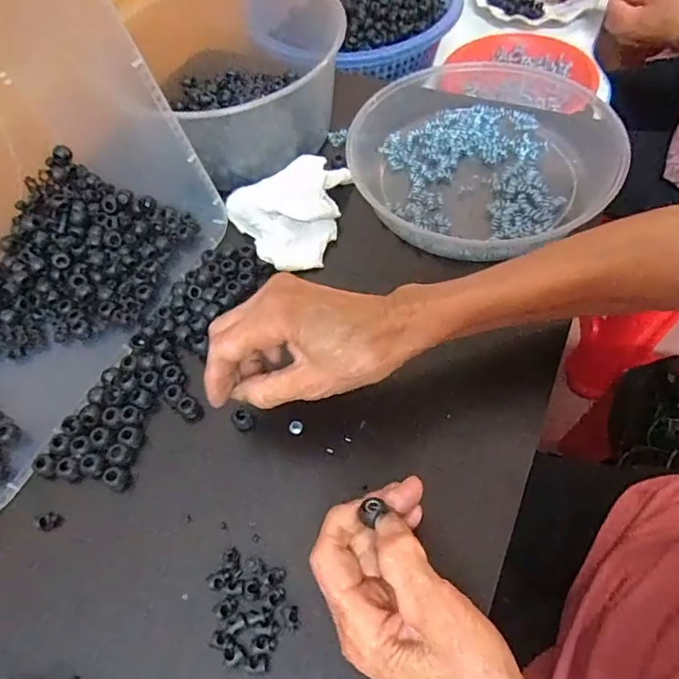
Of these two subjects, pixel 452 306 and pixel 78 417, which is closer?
pixel 452 306

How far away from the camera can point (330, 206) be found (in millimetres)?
432

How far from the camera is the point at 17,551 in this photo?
31.4cm

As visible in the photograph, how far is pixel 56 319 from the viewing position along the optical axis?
40.5 cm

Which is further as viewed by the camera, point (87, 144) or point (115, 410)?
point (87, 144)

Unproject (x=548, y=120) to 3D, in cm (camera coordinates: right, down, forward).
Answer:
(19.9, -20.9, 47.8)

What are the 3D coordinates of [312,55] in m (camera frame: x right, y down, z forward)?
(-0.032, -0.326, 0.575)

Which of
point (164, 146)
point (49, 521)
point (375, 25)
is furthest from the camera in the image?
point (375, 25)

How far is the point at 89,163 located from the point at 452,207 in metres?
0.325

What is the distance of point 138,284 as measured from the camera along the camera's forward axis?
405 mm

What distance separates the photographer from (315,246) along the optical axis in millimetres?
422

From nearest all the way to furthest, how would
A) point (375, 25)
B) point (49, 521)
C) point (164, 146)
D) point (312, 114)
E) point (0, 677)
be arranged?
point (0, 677)
point (49, 521)
point (164, 146)
point (312, 114)
point (375, 25)

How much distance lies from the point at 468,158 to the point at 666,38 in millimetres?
388

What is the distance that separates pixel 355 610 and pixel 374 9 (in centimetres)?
70.9

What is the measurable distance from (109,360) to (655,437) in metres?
0.707

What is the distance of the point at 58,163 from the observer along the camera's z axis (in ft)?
1.441

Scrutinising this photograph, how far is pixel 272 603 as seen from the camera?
0.288 meters

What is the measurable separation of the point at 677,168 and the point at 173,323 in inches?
27.45

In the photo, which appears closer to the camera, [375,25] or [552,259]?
[552,259]

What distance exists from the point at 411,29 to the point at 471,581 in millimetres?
632

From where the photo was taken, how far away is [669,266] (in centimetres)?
28.1

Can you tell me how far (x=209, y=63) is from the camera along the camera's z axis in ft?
2.002

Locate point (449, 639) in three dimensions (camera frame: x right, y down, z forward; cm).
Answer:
(4.8, 13.0, 21.7)
